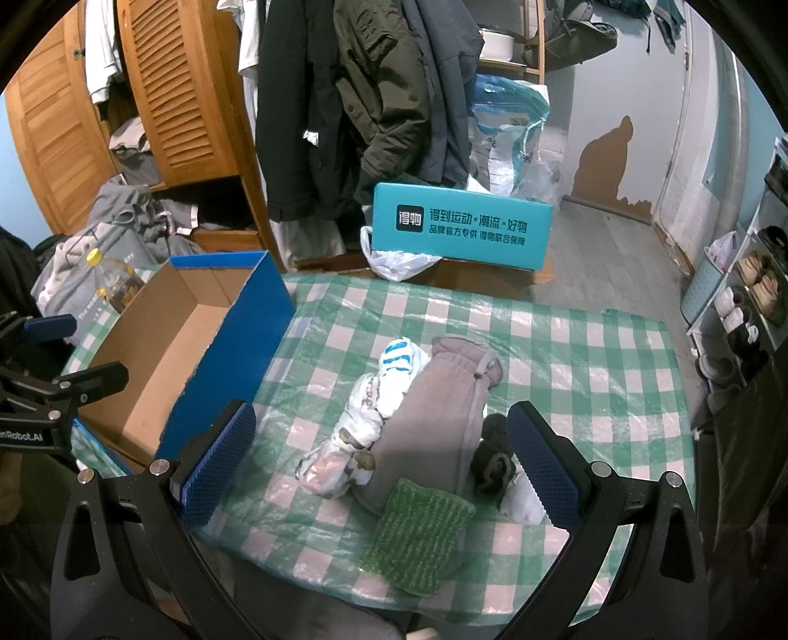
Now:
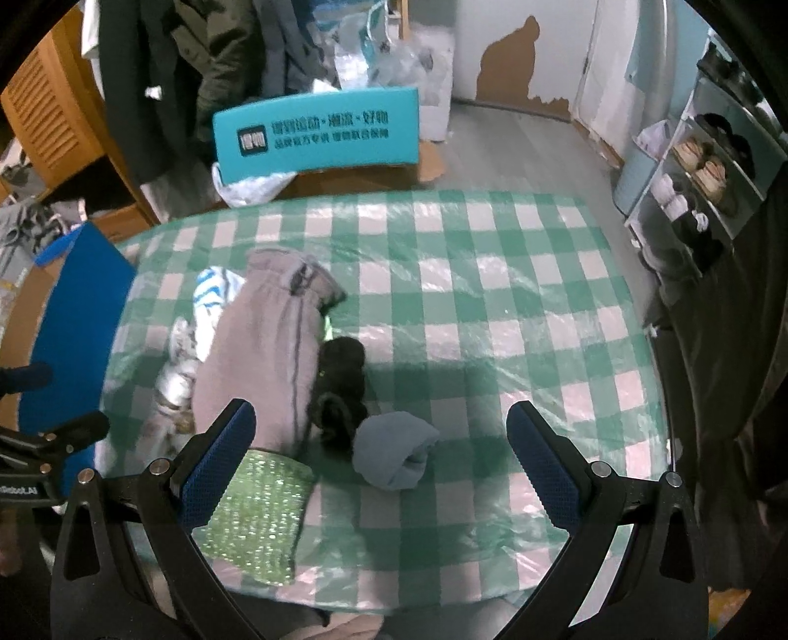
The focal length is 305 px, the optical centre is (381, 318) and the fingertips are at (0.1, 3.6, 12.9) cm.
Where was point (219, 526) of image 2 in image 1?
[388, 546]
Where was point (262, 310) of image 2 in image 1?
[452, 385]
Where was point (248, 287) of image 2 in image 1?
[444, 364]
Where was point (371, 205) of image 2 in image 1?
[521, 312]
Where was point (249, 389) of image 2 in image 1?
[435, 444]
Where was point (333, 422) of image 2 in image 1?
[495, 475]
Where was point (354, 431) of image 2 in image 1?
[508, 482]
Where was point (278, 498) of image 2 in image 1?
[445, 526]
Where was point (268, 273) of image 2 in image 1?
[459, 357]
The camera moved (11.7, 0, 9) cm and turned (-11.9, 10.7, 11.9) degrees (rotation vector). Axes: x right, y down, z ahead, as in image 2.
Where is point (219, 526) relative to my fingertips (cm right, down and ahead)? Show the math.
Same point in image 1: (388, 546)
Lens distortion: too large to triangulate
Depth ≈ 16.2 cm
Right of the camera ≈ -11.9 cm
Down from the camera ≈ 15.4 cm
Offset = (right, down, depth) - fingertips = (-11.9, 15.4, 16.2) - (0.1, 3.6, 12.9) = (-12.0, 11.8, 3.3) cm
Between the fingers? no
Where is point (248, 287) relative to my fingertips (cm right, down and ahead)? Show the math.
Same point in image 1: (444, 364)
Lens distortion: too large to triangulate
Depth ≈ 23.7 cm
Right of the camera ≈ -11.1 cm
Down from the camera ≈ -2.6 cm
Offset = (right, down, depth) - fingertips = (-11.1, -2.6, 23.7) - (0.1, 3.6, 12.9) = (-11.2, -6.2, 10.8) cm
Between the fingers? no
